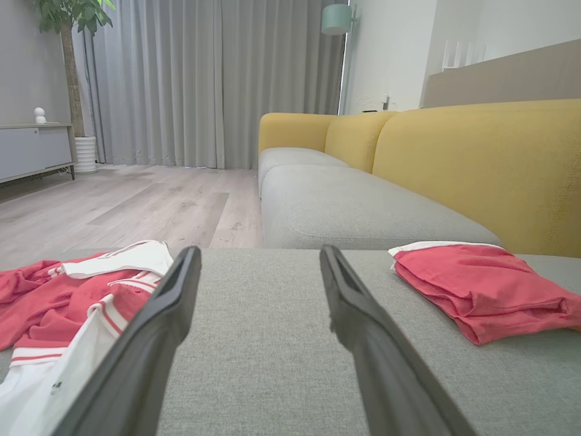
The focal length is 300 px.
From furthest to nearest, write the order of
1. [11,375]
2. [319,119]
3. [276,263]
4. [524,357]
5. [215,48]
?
[215,48]
[319,119]
[276,263]
[524,357]
[11,375]

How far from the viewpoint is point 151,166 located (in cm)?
338.9

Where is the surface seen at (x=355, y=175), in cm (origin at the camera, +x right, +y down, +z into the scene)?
(29.4, -19.4, 142.5)

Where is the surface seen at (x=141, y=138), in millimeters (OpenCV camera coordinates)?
(-1796, -972, 3481)

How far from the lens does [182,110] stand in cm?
346.0

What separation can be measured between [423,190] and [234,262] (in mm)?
1013

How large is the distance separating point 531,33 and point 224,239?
173.0 cm

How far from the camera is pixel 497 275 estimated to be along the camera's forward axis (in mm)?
335

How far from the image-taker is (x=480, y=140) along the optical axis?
0.966 meters

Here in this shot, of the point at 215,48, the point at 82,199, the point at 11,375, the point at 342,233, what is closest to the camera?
the point at 11,375

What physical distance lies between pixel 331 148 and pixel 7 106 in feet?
8.730

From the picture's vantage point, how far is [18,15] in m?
2.194

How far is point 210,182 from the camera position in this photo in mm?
2799

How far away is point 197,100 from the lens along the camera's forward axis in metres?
3.447

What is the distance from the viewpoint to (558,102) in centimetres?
80.6

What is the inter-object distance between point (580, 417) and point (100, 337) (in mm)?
374

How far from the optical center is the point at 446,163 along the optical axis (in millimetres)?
1117

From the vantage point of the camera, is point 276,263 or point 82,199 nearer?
point 276,263

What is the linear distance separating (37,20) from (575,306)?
3.775 metres

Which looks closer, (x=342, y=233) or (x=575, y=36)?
(x=342, y=233)

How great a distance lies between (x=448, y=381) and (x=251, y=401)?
0.539 feet

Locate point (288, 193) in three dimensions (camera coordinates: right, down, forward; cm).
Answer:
(-1.0, -8.5, 104.9)
